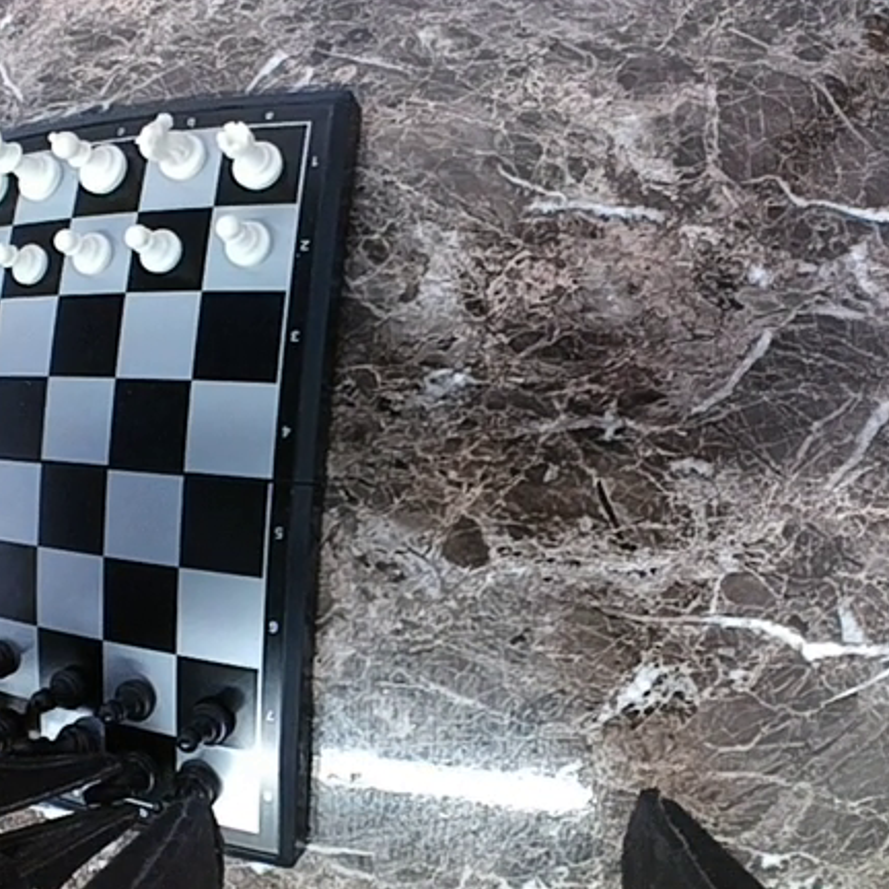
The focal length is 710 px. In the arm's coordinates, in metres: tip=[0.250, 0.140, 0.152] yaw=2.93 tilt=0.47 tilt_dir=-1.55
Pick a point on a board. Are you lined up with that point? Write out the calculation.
Board: pixel (70, 466)
Spot straight below the gripper: (472, 639)
Gap right in the image: about -0.146 m
Gap up in the image: about 0.061 m
Image right, in the arm's axes = (cos(yaw), sin(yaw)) = (cos(2.93), sin(2.93)) = (-0.978, 0.210)
Image up, in the arm's axes = (-sin(yaw), cos(yaw)) = (-0.210, -0.978)
Move = gap right * image right + gap up * image up = -0.146 * (-0.978, 0.210) + 0.061 * (-0.210, -0.978) = (0.130, -0.090) m
Goal = tip + move = (0.250, 0.140) + (0.130, -0.090) = (0.380, 0.050) m
Distance to move = sqrt(0.130^2 + (-0.090)^2) = 0.158 m
Lined up (within 0.02 m)? 0.158 >= 0.02, so no
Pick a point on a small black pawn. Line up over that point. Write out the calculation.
Small black pawn: pixel (134, 698)
Spot straight below the gripper: (472, 639)
Gap right in the image: about -0.118 m
Gap up in the image: about -0.023 m
Image right, in the arm's axes = (cos(yaw), sin(yaw)) = (cos(2.93), sin(2.93)) = (-0.978, 0.210)
Image up, in the arm's axes = (-sin(yaw), cos(yaw)) = (-0.210, -0.978)
Move = gap right * image right + gap up * image up = -0.118 * (-0.978, 0.210) + (-0.023) * (-0.210, -0.978) = (0.120, -0.002) m
Goal = tip + move = (0.250, 0.140) + (0.120, -0.002) = (0.370, 0.138) m
Distance to move = sqrt(0.120^2 + (-0.002)^2) = 0.120 m
Lined up already (within 0.02 m)? 0.120 >= 0.02, so no
